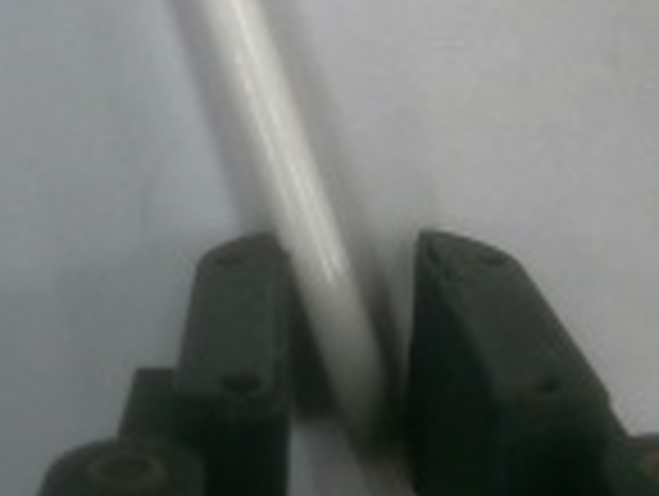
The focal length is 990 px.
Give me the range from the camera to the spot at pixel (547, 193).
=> About 4.4in
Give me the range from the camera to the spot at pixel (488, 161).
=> About 4.3in
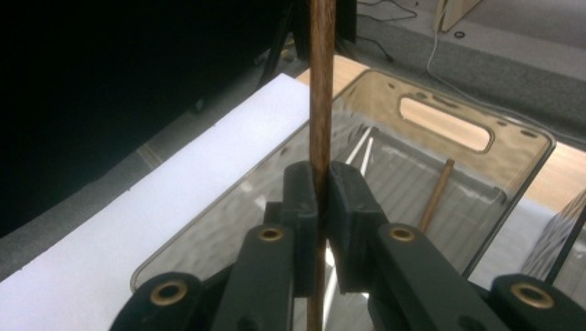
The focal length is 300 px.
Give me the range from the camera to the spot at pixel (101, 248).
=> About 11.8in
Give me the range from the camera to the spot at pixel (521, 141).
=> About 8.7in
